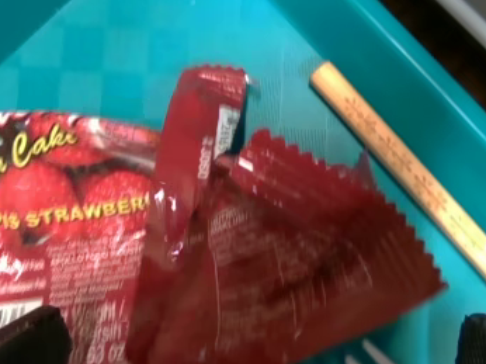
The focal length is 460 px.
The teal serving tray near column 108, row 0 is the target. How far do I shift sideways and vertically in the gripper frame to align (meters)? Move 0.043 meters to the left and 0.059 meters up.
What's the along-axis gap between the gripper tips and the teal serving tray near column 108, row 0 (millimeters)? That'd be 65 millimeters.
